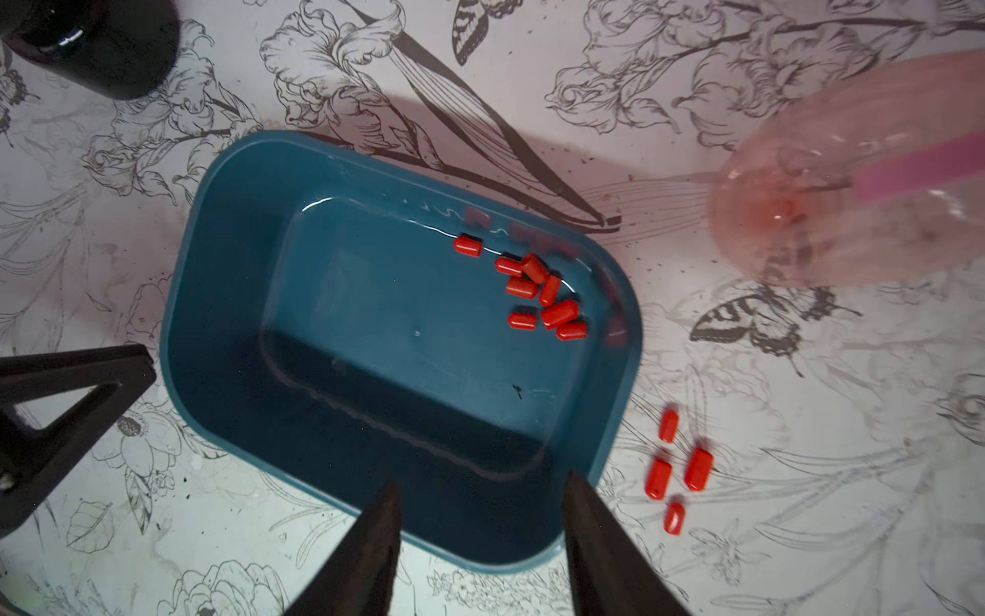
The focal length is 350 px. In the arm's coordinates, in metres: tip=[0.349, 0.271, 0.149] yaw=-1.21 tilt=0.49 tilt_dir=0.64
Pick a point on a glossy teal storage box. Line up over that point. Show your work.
Glossy teal storage box: at (347, 362)
Going straight down, the gripper lands at: (516, 385)
Gap right in the picture ~ -0.119 m
Gap up in the picture ~ 0.011 m
Picture right, in the arm's axes = (cos(yaw), sin(yaw)) = (cos(-1.21), sin(-1.21)) = (0.353, -0.936)
Picture up, in the arm's axes = (-sin(yaw), cos(yaw)) = (0.936, 0.353)
Move = gap right * picture right + gap up * picture up = -0.119 * (0.353, -0.936) + 0.011 * (0.936, 0.353) = (-0.032, 0.115) m
New position = tip + move = (0.349, 0.271) + (-0.032, 0.115) = (0.317, 0.386) m
Length of the move = sqrt((-0.032)**2 + 0.115**2) = 0.119 m
Lined up before moving (within 0.02 m)? 0.119 >= 0.02, so no
